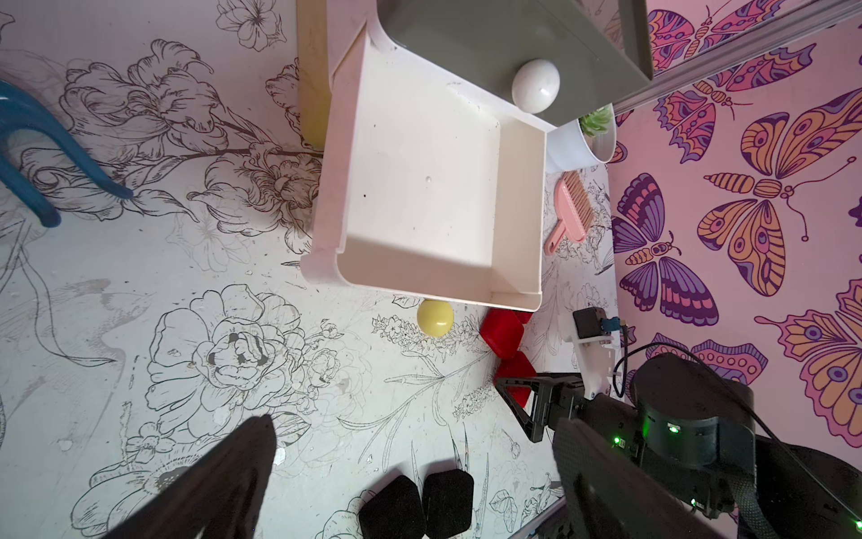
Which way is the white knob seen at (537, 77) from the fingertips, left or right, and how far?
7.3 centimetres right
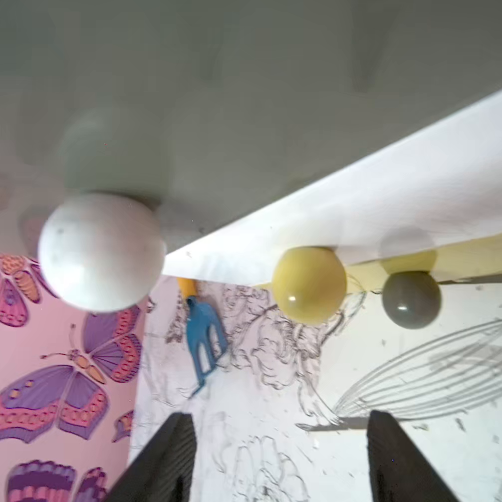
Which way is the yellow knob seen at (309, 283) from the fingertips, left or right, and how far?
0.9 centimetres right
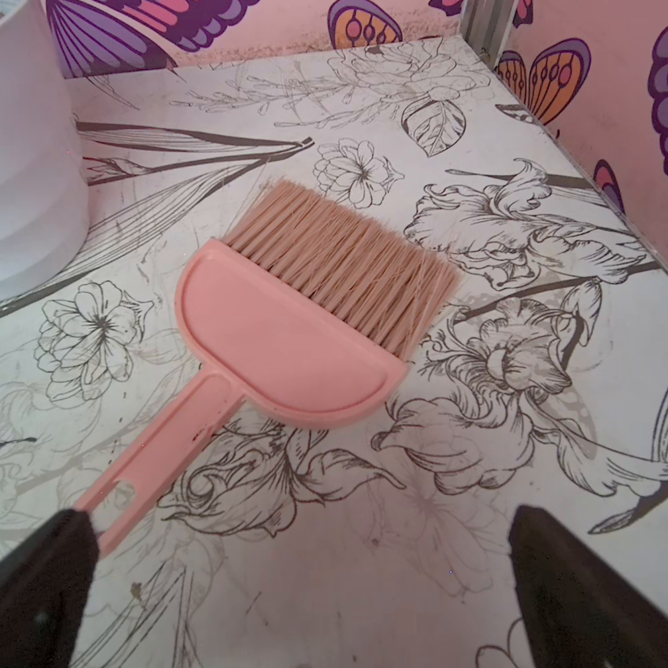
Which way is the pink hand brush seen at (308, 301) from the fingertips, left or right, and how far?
0.2 centimetres right
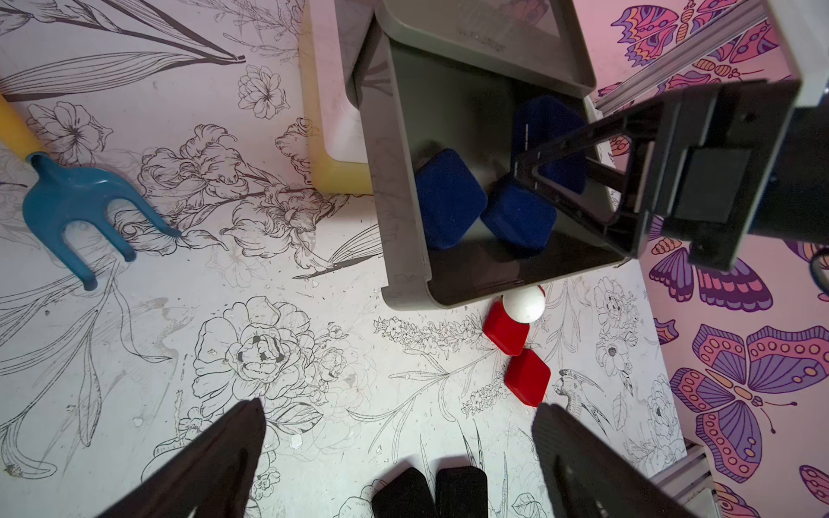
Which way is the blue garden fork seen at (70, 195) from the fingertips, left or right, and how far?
27.5 centimetres left
